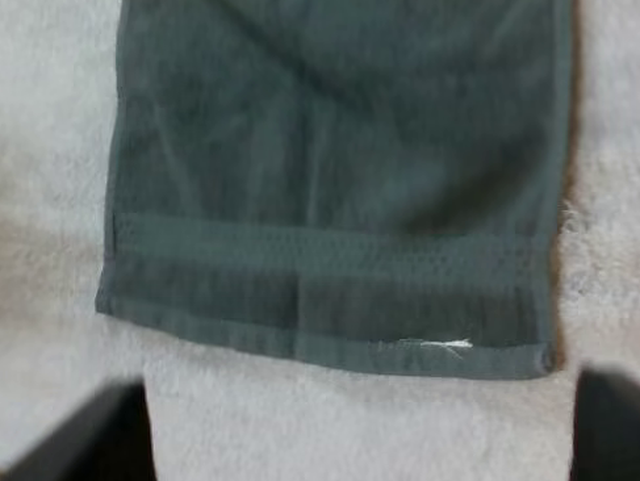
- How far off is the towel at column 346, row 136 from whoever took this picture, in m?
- 0.426 meters.
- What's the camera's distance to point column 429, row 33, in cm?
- 40.6 centimeters.
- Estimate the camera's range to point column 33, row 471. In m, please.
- 0.082 meters.
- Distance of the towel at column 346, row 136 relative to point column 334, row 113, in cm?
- 1.5 centimeters.
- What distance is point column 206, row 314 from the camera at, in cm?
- 46.6 centimeters.
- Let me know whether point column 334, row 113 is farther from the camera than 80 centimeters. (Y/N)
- N.
